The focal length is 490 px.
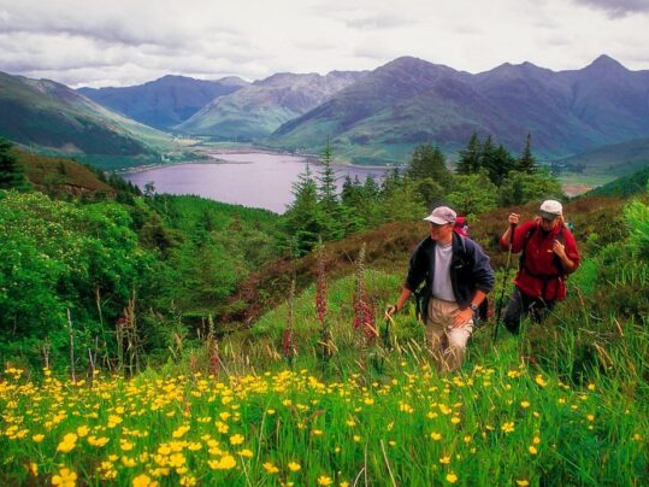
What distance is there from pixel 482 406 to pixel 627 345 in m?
1.65

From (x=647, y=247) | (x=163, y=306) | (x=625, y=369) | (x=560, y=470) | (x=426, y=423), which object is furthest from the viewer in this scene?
(x=163, y=306)

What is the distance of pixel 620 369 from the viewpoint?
3861 millimetres

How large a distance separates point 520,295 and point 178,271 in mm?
25892

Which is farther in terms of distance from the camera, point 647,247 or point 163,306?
point 163,306

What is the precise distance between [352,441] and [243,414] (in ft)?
2.75

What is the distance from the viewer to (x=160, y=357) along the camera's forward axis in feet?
40.5

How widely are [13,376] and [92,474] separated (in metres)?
2.69

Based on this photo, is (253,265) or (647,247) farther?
(253,265)

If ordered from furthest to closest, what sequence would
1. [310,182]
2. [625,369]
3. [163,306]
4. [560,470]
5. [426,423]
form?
[310,182]
[163,306]
[625,369]
[426,423]
[560,470]

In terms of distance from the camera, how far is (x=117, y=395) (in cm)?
399

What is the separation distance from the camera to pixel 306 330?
8415mm

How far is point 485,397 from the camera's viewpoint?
3.43 m

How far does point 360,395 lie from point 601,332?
8.36 feet

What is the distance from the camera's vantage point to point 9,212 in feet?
82.2

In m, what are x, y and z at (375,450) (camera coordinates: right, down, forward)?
(0.29, 1.16, 2.71)

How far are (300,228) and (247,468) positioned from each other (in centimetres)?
3220

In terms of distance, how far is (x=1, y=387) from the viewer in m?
4.02

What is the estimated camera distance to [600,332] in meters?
4.49

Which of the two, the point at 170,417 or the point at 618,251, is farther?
the point at 618,251

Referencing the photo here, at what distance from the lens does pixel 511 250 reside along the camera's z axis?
561 centimetres

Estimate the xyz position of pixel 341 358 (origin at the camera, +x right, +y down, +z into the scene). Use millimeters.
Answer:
(194, 1284, 5432)

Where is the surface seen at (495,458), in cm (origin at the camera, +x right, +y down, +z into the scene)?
(91, 114, 253)
